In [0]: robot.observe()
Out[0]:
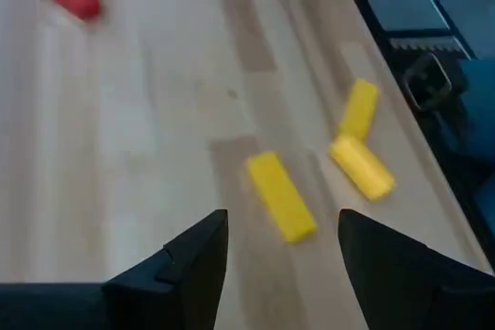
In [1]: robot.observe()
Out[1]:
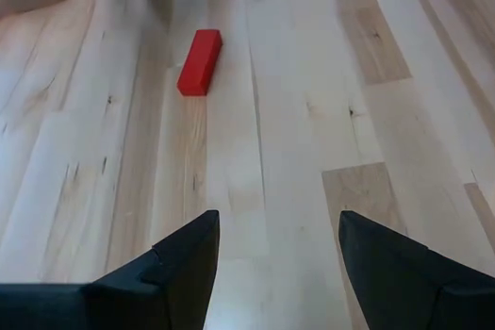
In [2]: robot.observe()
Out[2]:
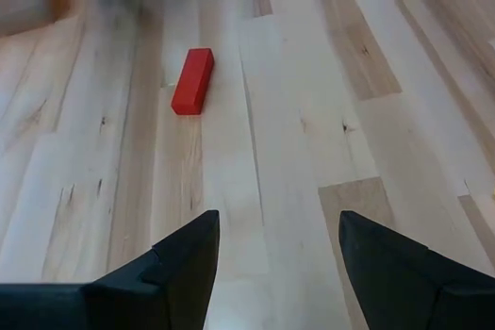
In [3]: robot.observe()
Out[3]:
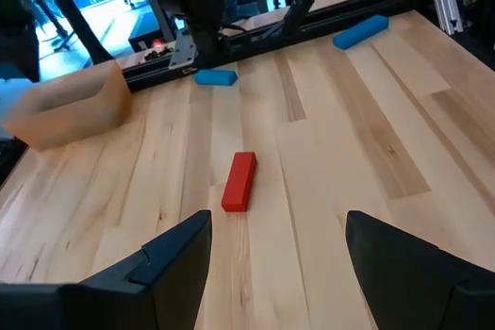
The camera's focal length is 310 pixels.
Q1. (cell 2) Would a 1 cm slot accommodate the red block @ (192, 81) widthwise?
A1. no

